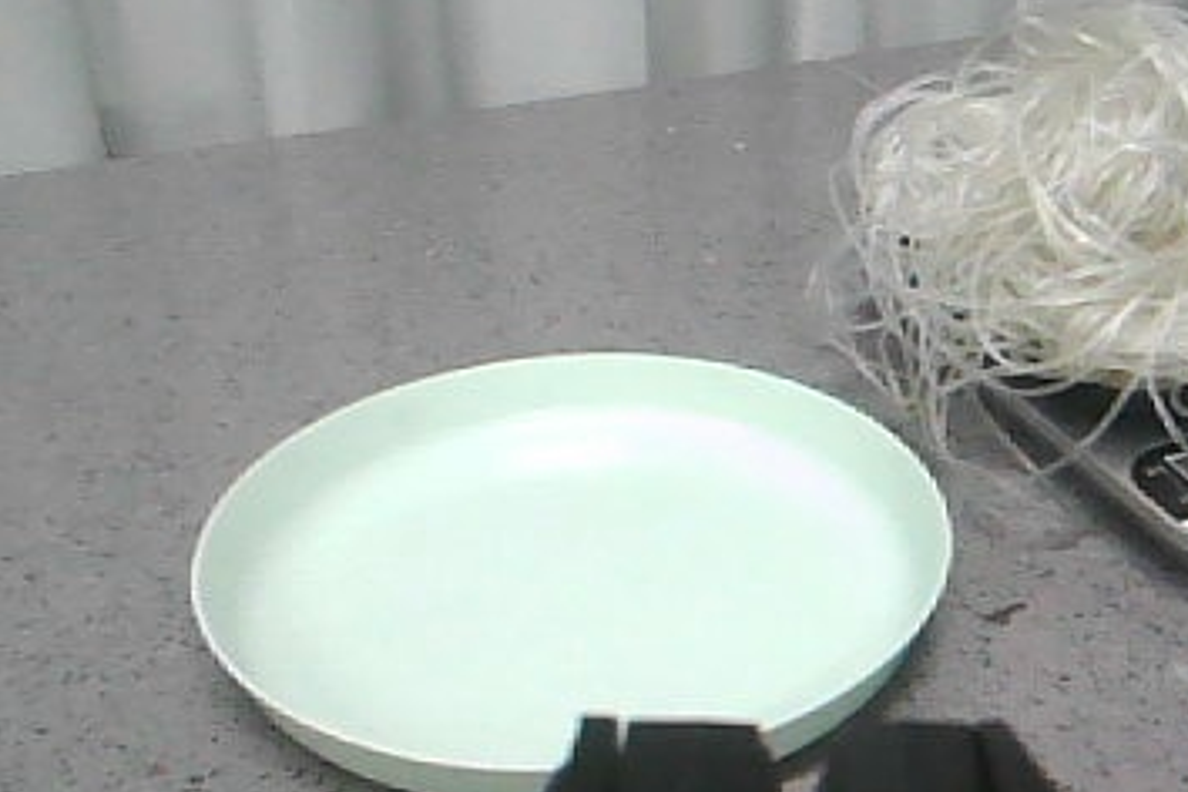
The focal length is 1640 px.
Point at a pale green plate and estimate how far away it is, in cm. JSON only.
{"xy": [491, 555], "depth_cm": 43.3}
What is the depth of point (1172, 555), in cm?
43.1
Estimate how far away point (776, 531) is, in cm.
44.0
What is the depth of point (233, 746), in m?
0.369
